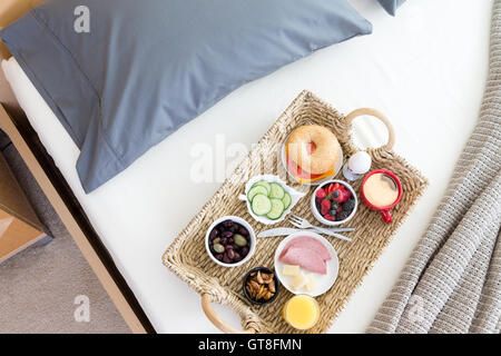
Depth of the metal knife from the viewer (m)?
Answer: ~1.37 m
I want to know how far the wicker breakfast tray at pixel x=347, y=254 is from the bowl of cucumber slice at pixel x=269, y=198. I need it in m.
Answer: ~0.20 m
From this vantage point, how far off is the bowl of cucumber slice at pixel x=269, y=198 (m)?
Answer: ~1.36 m
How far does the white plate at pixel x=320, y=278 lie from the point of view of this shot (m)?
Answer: ~1.33 m
